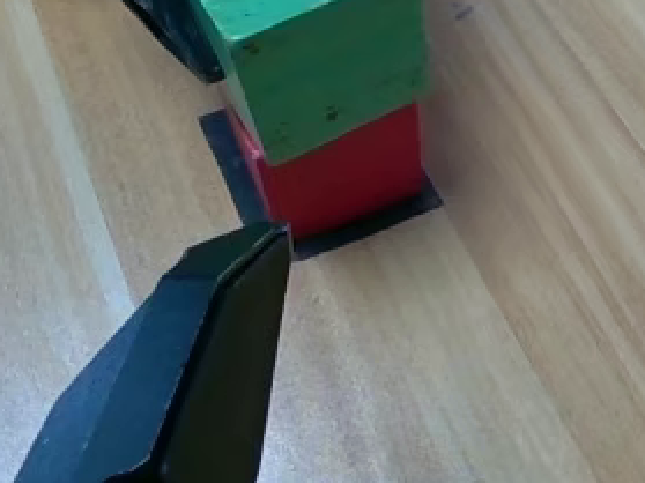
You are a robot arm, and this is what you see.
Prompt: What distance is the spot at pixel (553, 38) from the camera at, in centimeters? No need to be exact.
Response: around 26 cm

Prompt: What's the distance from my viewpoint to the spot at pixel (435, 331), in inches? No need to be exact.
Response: around 9 in

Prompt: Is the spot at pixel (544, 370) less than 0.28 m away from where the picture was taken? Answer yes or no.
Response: yes

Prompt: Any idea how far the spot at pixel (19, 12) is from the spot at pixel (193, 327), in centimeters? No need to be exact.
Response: around 22 cm

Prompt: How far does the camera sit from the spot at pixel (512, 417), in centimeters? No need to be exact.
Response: around 21 cm

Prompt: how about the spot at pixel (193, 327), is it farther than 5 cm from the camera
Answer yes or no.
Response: yes

